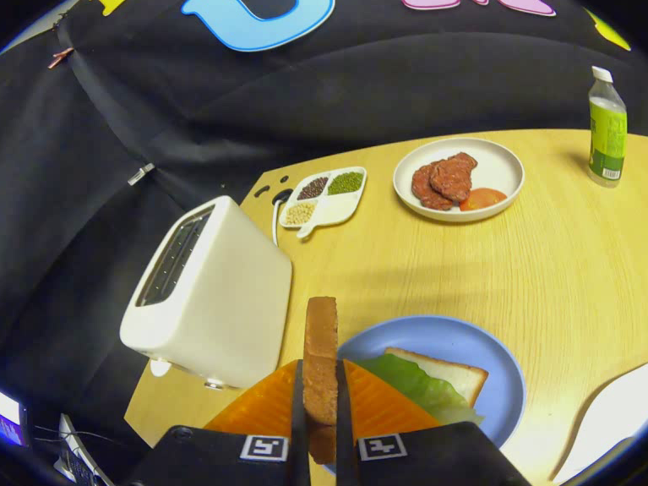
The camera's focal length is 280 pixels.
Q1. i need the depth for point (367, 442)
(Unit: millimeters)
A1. Roughly 61 mm from the viewpoint.

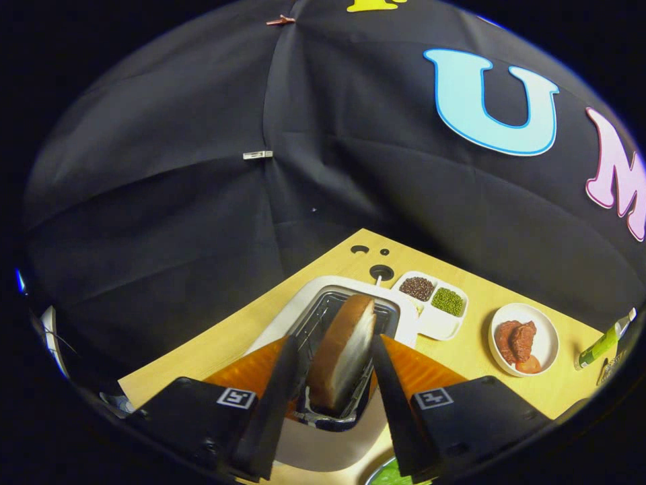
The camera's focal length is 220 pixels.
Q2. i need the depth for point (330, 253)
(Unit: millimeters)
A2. Roughly 529 mm from the viewpoint.

